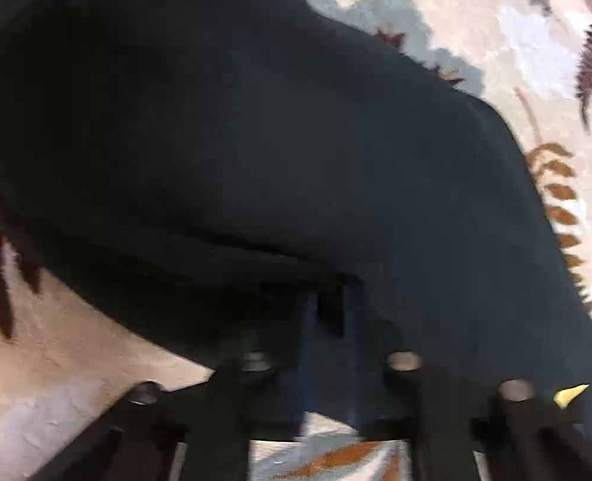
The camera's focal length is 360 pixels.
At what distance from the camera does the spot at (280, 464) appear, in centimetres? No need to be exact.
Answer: That's 13 cm.
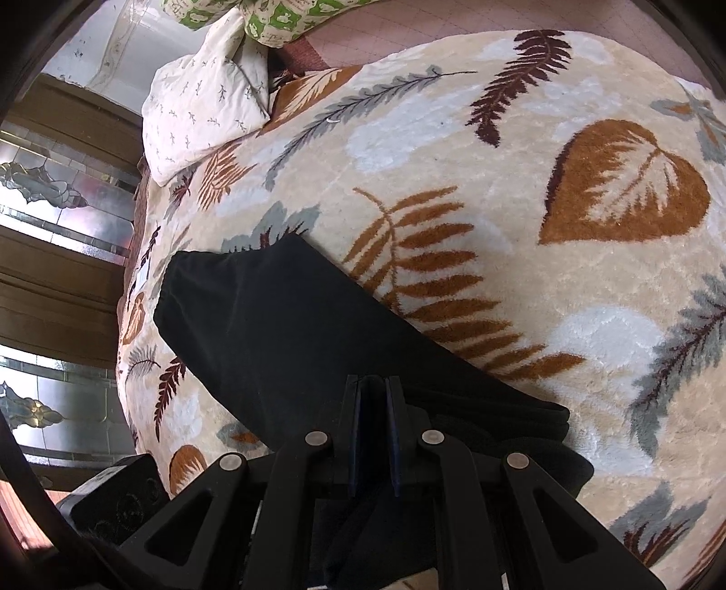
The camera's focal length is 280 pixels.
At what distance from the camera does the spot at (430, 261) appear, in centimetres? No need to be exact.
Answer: That's 17 cm.
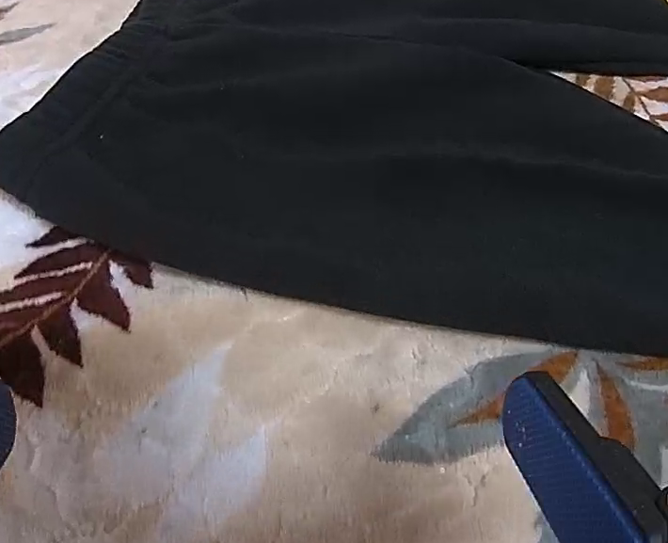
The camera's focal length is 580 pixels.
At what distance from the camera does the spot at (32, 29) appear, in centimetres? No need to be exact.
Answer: That's 28 cm.
